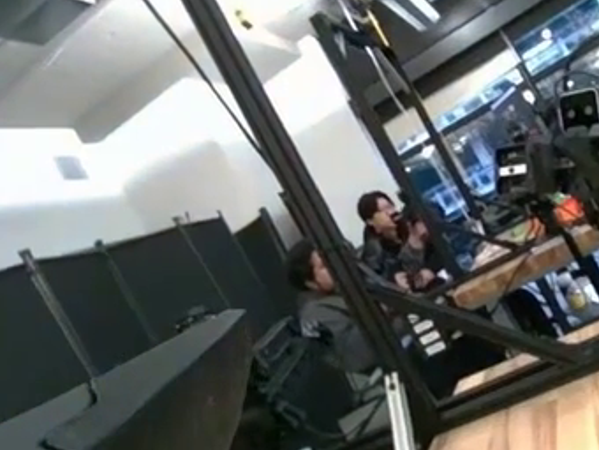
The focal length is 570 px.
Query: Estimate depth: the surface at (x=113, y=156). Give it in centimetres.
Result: 452.8 cm.
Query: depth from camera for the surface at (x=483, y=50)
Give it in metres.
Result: 4.437 m.
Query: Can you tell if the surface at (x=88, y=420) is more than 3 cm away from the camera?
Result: Yes.
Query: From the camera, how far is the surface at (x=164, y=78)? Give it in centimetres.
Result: 427.9 cm.
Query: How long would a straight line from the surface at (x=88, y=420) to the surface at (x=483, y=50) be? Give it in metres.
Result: 4.827 m.
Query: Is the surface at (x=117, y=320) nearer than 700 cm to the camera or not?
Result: Yes.
